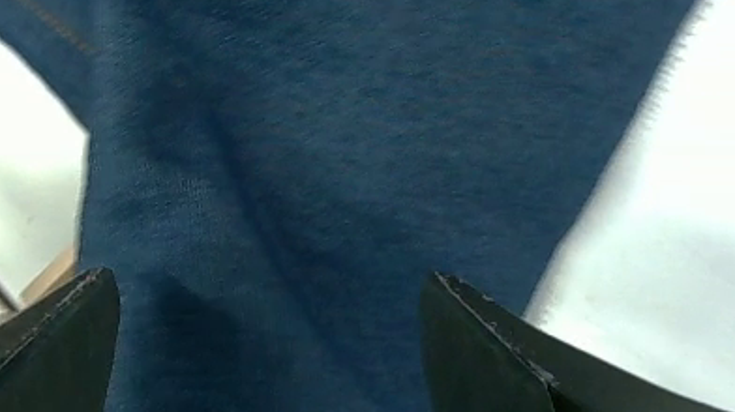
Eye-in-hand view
In the approach direction, what's the distance between the fingertips and the trousers @ (x=383, y=73)? Answer in meters.

0.096

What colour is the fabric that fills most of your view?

Dark blue

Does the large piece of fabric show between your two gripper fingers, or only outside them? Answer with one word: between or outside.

Between

How far to the left or right of where the gripper is pointing is the trousers @ (x=383, y=73)? Answer in meters. Count right as positive.

+0.037

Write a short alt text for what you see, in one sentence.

A close-up of creased, denim-like fabric seen past a robot gripper's two fingers.

